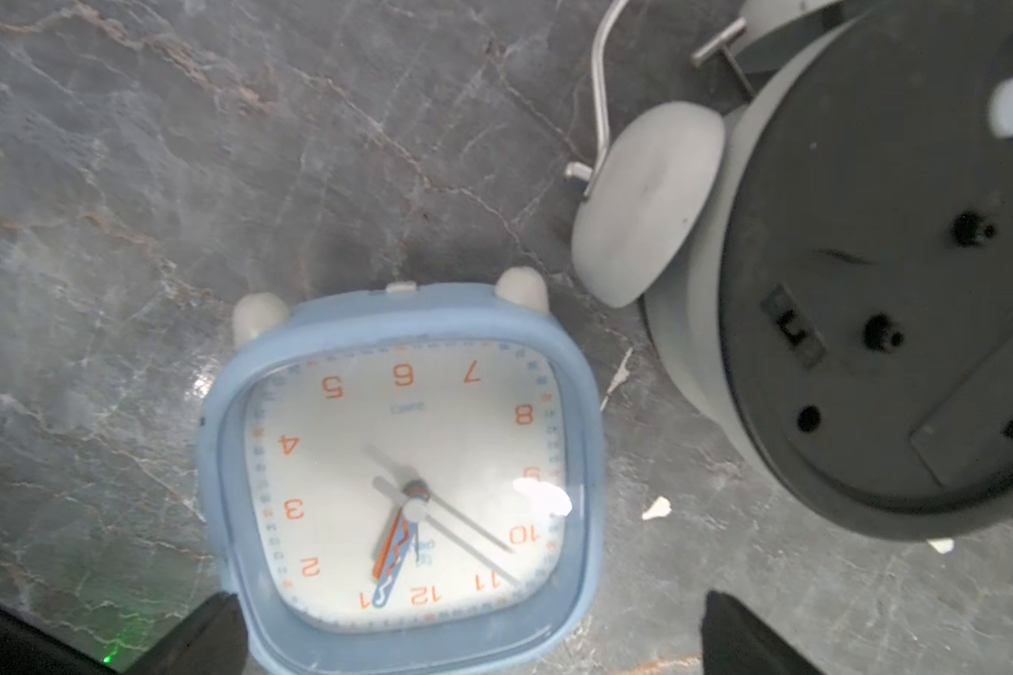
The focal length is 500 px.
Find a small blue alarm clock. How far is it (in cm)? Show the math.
Pixel: (401, 458)
Edges: (202, 504), (604, 464)
Span in pixels = √((604 - 202)² + (504 - 464)²) = 404 px
Real span ≈ 8.9 cm
Distance = focal length · real span / span in pixels = 500 · 8.9 / 404 = 11.0 cm
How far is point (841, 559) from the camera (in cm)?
18.1
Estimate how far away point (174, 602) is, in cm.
15.1
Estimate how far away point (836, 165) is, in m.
0.102
